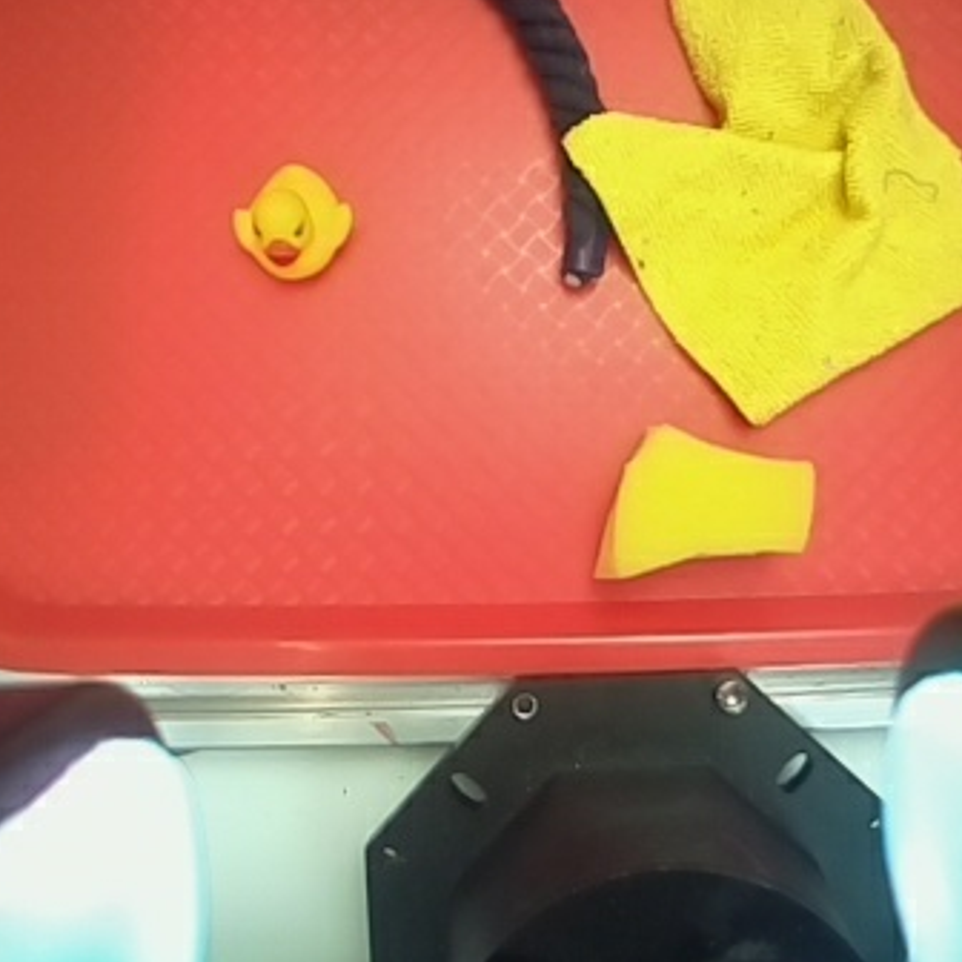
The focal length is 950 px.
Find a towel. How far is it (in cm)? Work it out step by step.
Location: (811, 164)
Endpoints: (673, 10), (882, 352)
Size in pixels = √((882 - 673)² + (352 - 10)²) = 401 px
True size ≈ 13.0 cm
Depth = focal length · true size / size in pixels = 950 · 13.0 / 401 = 30.8 cm
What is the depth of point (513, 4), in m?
0.30
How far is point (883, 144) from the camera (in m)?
0.29
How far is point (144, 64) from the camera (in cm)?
30.9
